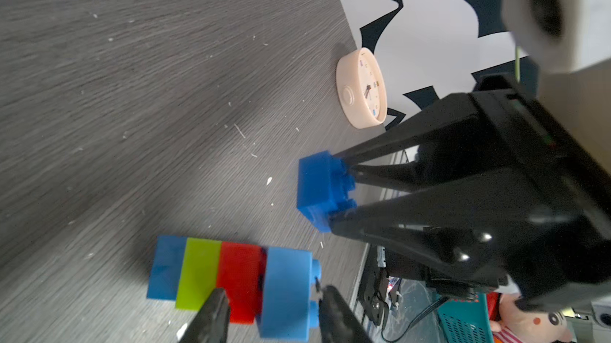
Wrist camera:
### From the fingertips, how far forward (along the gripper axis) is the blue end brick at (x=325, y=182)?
Looks like 3.8 centimeters.

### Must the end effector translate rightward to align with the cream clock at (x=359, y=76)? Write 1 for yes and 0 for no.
1

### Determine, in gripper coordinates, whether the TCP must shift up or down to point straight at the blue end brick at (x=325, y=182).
It's up in the gripper's frame.

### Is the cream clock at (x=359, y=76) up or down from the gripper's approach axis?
Move up.

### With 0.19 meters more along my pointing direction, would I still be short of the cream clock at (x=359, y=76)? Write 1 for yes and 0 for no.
1

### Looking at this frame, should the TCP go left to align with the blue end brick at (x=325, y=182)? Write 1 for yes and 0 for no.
0

